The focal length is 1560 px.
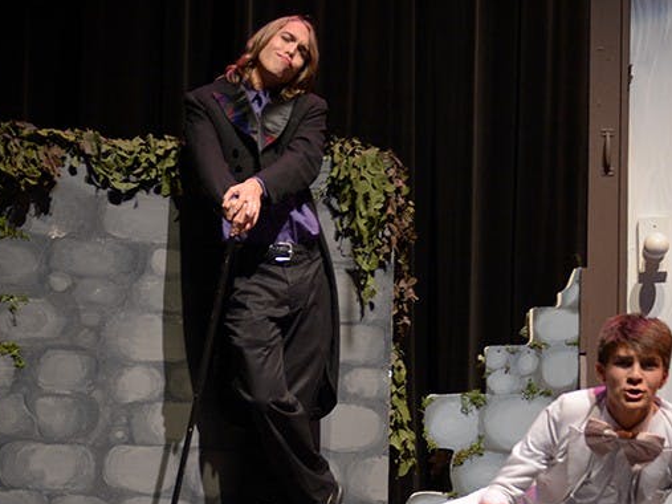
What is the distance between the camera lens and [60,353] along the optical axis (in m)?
4.72

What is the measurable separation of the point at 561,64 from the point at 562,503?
5.74 ft

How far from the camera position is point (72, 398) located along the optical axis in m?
4.71

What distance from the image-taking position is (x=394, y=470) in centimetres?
503

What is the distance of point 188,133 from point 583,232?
1428mm

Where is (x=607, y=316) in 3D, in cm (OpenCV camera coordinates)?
(90, 21, 519)

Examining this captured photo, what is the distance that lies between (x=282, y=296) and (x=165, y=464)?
2.09ft

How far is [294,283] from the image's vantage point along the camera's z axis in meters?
4.64

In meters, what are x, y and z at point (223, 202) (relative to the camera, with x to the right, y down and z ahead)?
(-0.32, -0.14, 4.44)

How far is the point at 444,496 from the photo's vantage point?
4.90 meters

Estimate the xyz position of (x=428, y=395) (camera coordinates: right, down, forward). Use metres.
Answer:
(0.30, 0.47, 5.12)

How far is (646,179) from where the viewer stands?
5313 millimetres

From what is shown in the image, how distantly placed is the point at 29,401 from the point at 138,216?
65cm

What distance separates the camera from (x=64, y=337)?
4.73 meters

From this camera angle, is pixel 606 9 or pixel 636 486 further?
pixel 606 9

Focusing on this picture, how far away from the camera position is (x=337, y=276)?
190 inches

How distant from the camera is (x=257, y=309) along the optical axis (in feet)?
15.0

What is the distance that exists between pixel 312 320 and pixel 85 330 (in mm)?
693

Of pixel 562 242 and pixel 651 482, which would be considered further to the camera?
pixel 562 242

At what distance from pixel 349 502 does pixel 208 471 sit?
0.44 m
